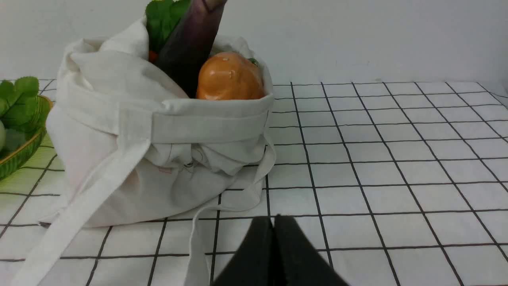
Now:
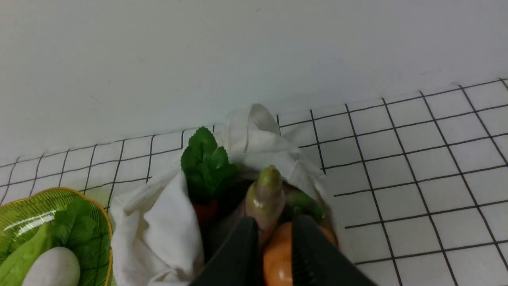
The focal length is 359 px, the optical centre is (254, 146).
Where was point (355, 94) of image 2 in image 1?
[298, 72]
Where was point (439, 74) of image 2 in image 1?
[365, 66]
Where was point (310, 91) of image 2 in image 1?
[261, 58]
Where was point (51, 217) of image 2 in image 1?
out of view
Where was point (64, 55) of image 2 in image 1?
out of view
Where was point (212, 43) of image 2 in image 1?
out of view
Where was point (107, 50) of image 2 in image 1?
out of view
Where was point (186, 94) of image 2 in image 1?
hidden
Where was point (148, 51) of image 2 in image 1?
out of view
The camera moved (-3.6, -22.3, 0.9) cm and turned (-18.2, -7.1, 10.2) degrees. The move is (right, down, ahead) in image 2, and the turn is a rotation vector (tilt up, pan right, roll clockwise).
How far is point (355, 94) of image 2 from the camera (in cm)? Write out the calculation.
Same point in image 1: (298, 72)
Lens distortion: small
Corrected for the turn = (298, 72) rotated by (18.2, 7.1, -10.2) degrees = (326, -76)
Shift in y = -76 - 94 = -170 px
Pixels from centre = -76 - 146 = -222 px
Depth = (focal length * move down - pixels from centre * move ahead) / shift = (359 * (-22.3) - (-222) * 0.9) / (-170) = (-8005.7 - (-199.8)) / (-170) = -7805.9 / (-170) = 45.9 cm
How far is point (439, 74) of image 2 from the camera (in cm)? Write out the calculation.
Same point in image 1: (365, 66)
Lens distortion: small
Corrected for the turn = (365, 66) rotated by (18.2, 7.1, -10.2) degrees = (406, -103)
Shift in y = -103 - 74 = -177 px
Pixels from centre = -103 - 146 = -249 px
Depth = (focal length * move down - pixels from centre * move ahead) / shift = (359 * (-22.3) - (-249) * 0.9) / (-177) = (-8005.7 - (-224.1)) / (-177) = -7781.6 / (-177) = 44.0 cm
